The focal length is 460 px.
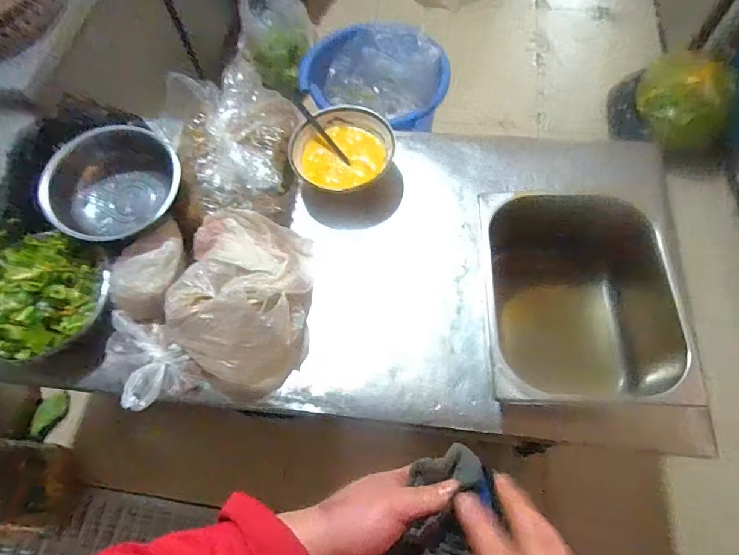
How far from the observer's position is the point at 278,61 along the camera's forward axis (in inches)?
79.24

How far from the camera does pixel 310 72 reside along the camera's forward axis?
5.049ft

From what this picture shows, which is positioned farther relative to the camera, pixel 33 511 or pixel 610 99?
pixel 610 99

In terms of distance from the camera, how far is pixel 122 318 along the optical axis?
758 millimetres

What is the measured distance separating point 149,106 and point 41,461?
1280 millimetres

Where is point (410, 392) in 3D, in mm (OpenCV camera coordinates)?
(64, 179, 715)

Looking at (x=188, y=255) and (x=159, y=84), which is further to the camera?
(x=159, y=84)

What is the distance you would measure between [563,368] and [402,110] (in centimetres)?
97.5

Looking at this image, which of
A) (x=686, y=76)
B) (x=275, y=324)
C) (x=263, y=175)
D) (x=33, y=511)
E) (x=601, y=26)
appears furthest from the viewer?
(x=601, y=26)

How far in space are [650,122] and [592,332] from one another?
1359 millimetres

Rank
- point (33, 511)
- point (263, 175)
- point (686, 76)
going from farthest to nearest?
1. point (686, 76)
2. point (33, 511)
3. point (263, 175)

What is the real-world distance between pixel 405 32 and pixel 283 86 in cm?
79.2

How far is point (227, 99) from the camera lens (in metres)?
0.877

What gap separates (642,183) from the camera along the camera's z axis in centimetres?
85.5

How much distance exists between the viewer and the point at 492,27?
6.563 ft

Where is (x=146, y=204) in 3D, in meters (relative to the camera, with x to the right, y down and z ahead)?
(-0.418, -0.136, 0.860)

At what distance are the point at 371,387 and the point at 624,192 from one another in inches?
23.09

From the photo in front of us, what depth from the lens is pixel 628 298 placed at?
0.724 meters

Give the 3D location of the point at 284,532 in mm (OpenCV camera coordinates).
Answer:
(-70, 210, 378)

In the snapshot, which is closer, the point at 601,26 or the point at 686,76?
the point at 686,76

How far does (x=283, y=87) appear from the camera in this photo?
81.74 inches

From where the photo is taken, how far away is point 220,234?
794 mm
